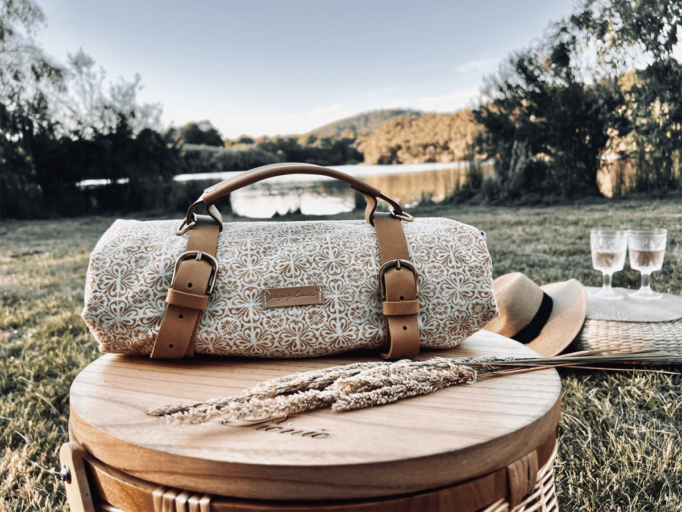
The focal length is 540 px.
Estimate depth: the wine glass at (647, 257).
I'd estimate 117.5 centimeters.
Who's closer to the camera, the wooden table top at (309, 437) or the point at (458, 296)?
The wooden table top at (309, 437) is closer to the camera.
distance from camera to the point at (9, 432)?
Close to 95.0 centimeters.
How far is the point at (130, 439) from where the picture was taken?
Maybe 47.7 centimeters.
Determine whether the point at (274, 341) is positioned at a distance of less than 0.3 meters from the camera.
No.
